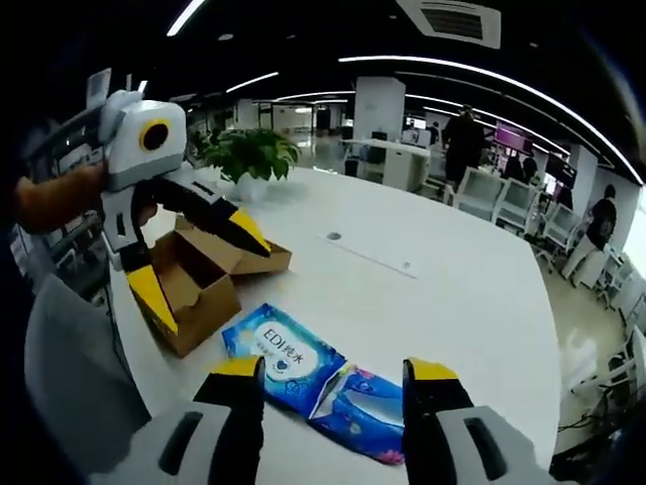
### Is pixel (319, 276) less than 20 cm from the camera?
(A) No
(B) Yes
(A) No

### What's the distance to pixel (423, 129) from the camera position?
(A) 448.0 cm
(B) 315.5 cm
(A) 448.0 cm

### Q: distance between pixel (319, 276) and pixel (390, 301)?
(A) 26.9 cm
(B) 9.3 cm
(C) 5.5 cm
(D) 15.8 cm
(D) 15.8 cm

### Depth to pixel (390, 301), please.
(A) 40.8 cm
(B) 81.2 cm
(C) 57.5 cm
(A) 40.8 cm

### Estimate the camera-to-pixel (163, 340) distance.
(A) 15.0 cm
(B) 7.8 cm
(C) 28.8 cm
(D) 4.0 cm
(C) 28.8 cm

